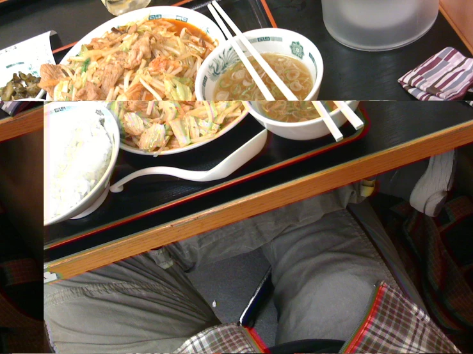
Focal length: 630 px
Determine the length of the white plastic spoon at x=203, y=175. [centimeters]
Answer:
About 14.6 centimeters
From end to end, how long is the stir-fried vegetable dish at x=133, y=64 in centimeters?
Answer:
About 23.3 centimeters
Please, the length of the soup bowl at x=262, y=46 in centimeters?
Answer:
About 15.0 centimeters
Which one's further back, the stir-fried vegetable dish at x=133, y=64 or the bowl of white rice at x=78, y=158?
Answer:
The stir-fried vegetable dish
